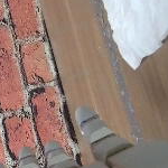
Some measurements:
What is the distance between the camera and the spot at pixel (104, 8)? Measure in inches. Use a full sentence.
The spot at pixel (104, 8) appears at a camera distance of 11.4 in.

Which lies at the greater depth: the spot at pixel (76, 13) or the spot at pixel (108, 20)? Use a full sentence.
In terms of distance to the camera, between the spot at pixel (76, 13) and the spot at pixel (108, 20) the larger belongs to the spot at pixel (76, 13).

How far is the spot at pixel (115, 68) from where the picture was taken? Measure in inches. Use a full sentence.
The distance between the lens and the spot at pixel (115, 68) is 11.7 in.

Farther one, the spot at pixel (87, 11) or the spot at pixel (39, 39)? Use a full sentence.
Of the pair the spot at pixel (87, 11) and the spot at pixel (39, 39), the one farther out is the spot at pixel (39, 39).

